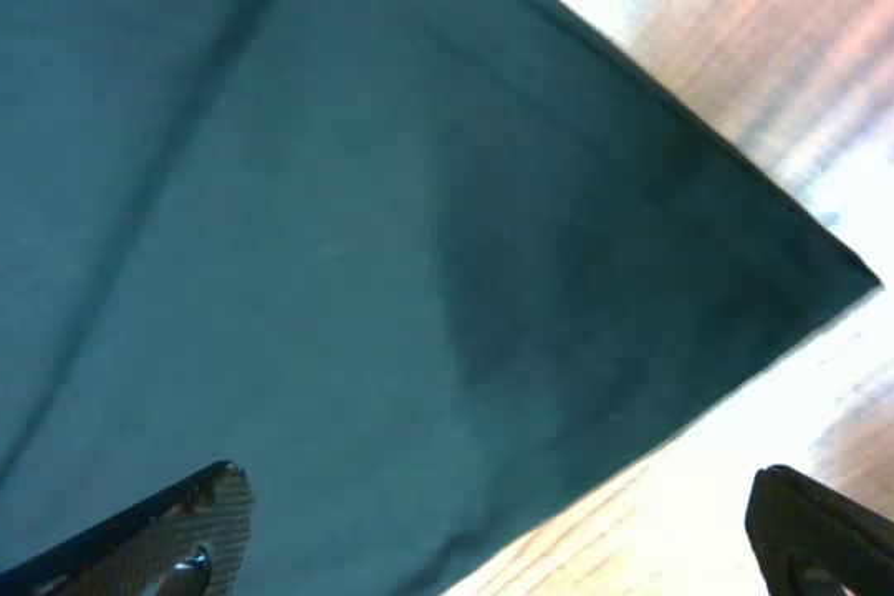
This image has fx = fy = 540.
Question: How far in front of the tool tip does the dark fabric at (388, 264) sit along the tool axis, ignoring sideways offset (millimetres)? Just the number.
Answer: 87

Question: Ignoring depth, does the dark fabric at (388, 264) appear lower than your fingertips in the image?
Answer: no

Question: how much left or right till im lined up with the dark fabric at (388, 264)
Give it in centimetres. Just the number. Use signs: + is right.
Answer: -3.5

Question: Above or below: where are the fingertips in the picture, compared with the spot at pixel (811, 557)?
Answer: above

